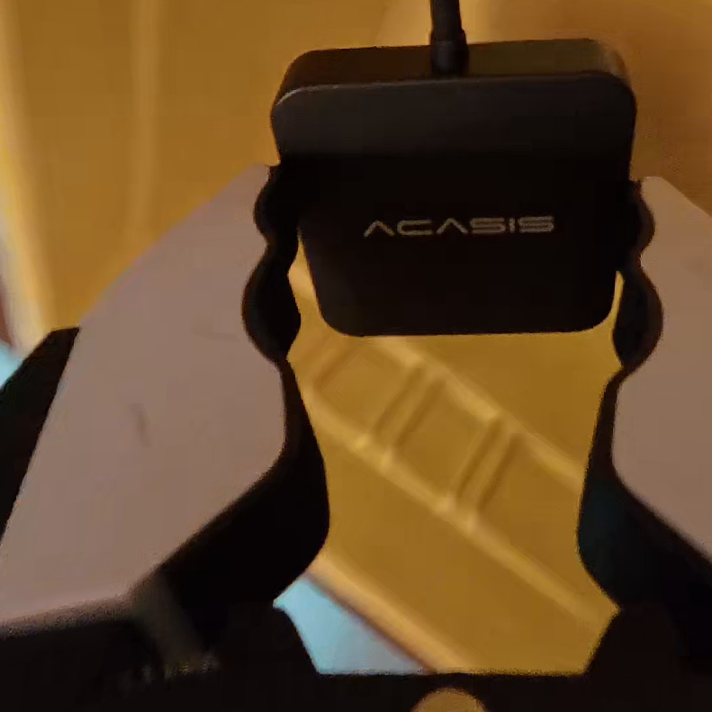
Could you figure out which of the spot at pixel (x=648, y=133) and the small square black switch at (x=452, y=124) is farther away?
Options: the spot at pixel (x=648, y=133) | the small square black switch at (x=452, y=124)
the spot at pixel (x=648, y=133)

Could you figure out which of the spot at pixel (x=572, y=521) and the spot at pixel (x=140, y=646) is farther away?
Options: the spot at pixel (x=140, y=646) | the spot at pixel (x=572, y=521)
the spot at pixel (x=572, y=521)

Could you figure out which of the spot at pixel (x=320, y=650) and the spot at pixel (x=644, y=113) is farther away?
Options: the spot at pixel (x=320, y=650) | the spot at pixel (x=644, y=113)
the spot at pixel (x=320, y=650)

Could you figure out which of the spot at pixel (x=692, y=183) and the spot at pixel (x=617, y=332) is farther away?
Options: the spot at pixel (x=692, y=183) | the spot at pixel (x=617, y=332)
the spot at pixel (x=692, y=183)

Quick check: how far is the spot at pixel (x=572, y=521) from the small square black switch at (x=452, y=124)?
Options: 10.2 centimetres | 6.2 centimetres
10.2 centimetres

